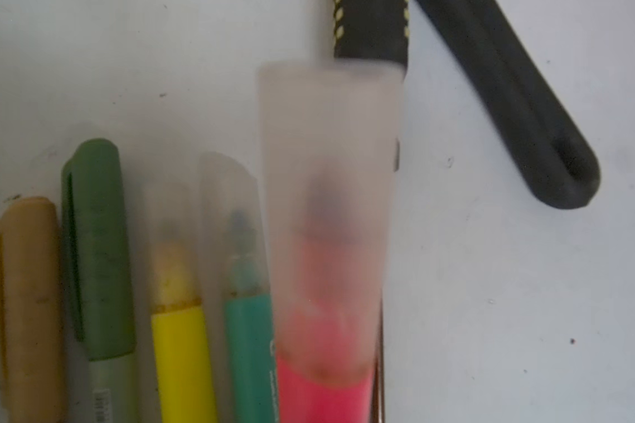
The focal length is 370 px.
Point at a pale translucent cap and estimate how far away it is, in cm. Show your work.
Pixel: (228, 185)
Endpoints: (224, 155), (243, 296)
Size in the image = sqrt((243 - 224)**2 + (296 - 155)**2) = 142 px
Actual size ~ 4.5 cm
Depth = focal length * actual size / size in the image = 370 * 4.5 / 142 = 11.7 cm
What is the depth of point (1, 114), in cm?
11.1
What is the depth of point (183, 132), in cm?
12.3
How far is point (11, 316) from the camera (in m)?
0.098
